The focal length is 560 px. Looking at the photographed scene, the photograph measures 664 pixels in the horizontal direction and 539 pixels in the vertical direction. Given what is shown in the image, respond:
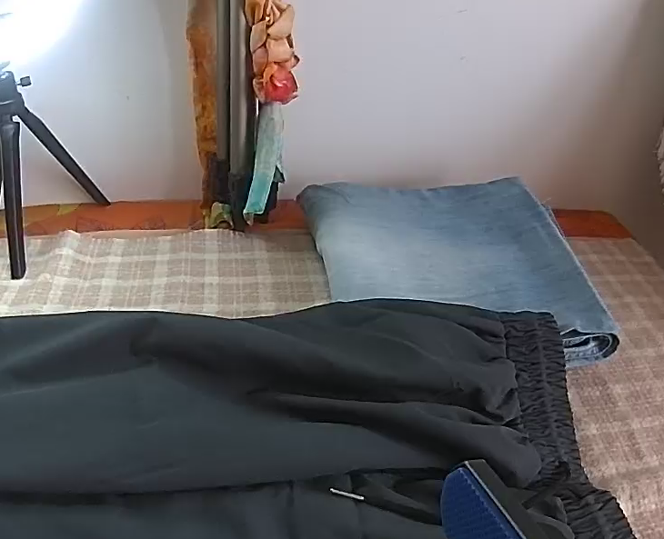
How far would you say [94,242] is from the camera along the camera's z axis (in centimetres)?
52.3

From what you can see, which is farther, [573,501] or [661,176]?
[661,176]

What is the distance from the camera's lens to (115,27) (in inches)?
20.10

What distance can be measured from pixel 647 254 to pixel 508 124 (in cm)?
23.8

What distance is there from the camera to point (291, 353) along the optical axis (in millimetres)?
369

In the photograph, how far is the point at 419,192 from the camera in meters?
0.58

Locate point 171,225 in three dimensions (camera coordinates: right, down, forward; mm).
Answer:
(-168, -47, 573)

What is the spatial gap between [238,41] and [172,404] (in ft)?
1.04

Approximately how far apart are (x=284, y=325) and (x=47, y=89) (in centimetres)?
37.9

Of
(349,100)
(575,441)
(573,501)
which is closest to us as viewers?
(573,501)

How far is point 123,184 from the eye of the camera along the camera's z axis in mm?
600

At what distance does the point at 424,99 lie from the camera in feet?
2.01

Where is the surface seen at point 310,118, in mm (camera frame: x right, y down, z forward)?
(-20, -165, 603)

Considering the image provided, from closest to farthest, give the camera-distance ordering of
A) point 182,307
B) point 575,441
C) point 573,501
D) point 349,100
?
point 573,501
point 575,441
point 182,307
point 349,100

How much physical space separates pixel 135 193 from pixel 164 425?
35.7 centimetres

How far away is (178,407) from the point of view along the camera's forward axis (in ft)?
1.12

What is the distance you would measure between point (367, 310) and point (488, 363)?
3.79 inches

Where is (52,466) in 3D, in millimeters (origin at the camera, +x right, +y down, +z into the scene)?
(-162, 119, 289)

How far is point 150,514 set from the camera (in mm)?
285

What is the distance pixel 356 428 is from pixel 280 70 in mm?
312

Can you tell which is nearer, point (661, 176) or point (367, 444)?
point (367, 444)

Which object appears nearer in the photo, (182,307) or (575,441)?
(575,441)

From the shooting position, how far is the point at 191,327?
0.38m
